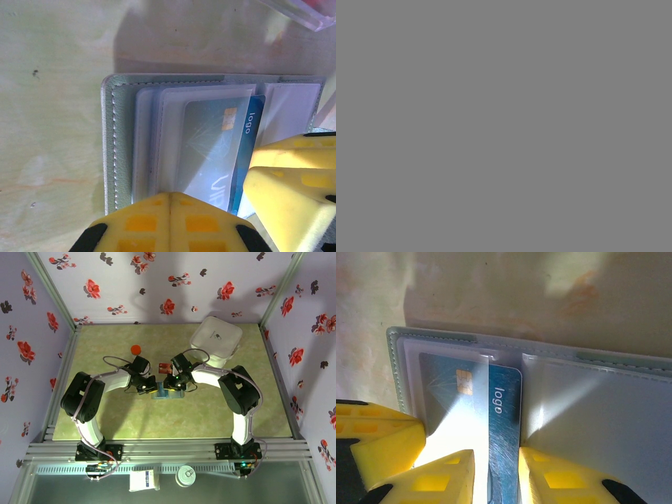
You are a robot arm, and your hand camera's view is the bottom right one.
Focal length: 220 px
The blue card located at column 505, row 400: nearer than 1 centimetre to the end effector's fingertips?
no
